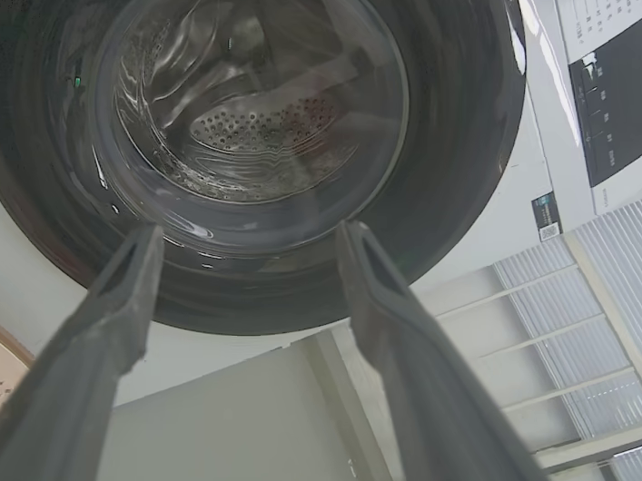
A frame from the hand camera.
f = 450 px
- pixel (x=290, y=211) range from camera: 54.2 cm
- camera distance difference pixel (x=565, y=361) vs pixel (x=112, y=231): 111.3 cm
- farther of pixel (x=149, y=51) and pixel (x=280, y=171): Pixel (x=280, y=171)
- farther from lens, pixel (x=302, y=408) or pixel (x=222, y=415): Pixel (x=302, y=408)
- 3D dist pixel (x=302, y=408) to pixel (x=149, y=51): 133.5 cm
